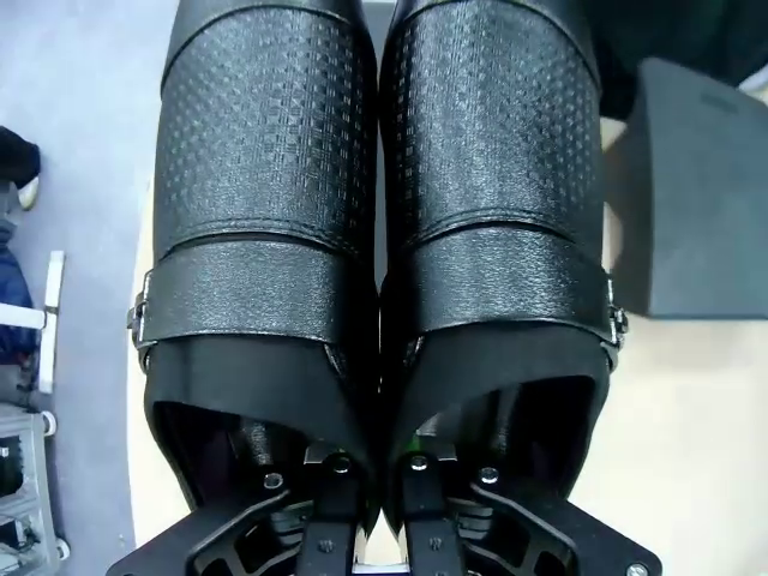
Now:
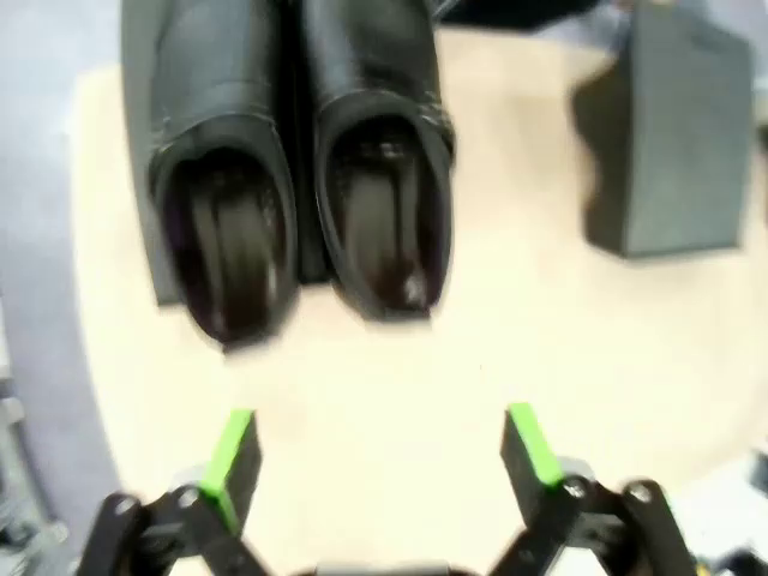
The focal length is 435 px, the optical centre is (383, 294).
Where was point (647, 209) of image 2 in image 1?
[669, 272]
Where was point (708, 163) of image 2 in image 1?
[735, 232]
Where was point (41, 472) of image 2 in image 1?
[57, 489]
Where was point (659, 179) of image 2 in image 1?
[682, 242]
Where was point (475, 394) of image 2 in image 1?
hidden
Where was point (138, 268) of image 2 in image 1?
hidden
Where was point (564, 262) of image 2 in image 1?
hidden
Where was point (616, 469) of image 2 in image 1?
hidden
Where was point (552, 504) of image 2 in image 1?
on the gripper
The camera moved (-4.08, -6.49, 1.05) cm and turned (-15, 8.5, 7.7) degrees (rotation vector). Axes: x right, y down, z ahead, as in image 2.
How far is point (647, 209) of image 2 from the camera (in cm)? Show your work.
In image 1: (669, 272)
Lens distortion: too large to triangulate
Depth ~ 33.8 cm
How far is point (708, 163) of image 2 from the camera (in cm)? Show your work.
In image 1: (735, 232)
Lens distortion: too large to triangulate
Depth ~ 33.7 cm
